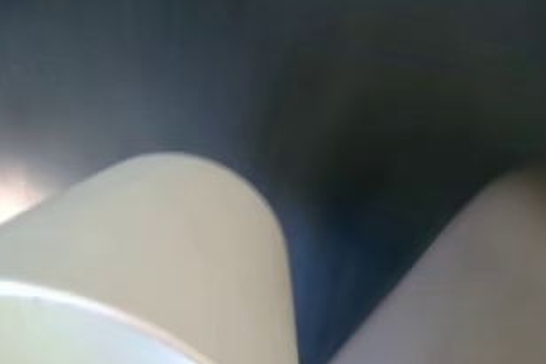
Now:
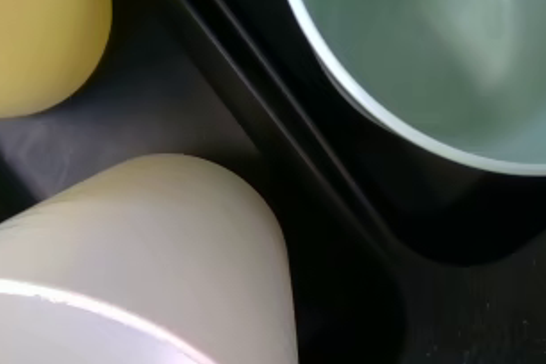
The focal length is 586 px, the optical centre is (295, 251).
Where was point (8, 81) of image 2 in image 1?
out of view
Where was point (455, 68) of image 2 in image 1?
out of view
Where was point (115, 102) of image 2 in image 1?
out of view
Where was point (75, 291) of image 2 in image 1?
on the gripper
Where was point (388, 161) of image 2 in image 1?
out of view
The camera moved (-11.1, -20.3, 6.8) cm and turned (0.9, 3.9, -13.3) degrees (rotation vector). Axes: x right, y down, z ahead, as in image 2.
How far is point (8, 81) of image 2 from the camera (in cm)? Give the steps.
Match in image 1: out of view, so can't triangulate
Depth ≈ 10.5 cm
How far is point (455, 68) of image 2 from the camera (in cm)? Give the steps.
Match in image 1: out of view, so can't triangulate
Depth ≈ 15.9 cm
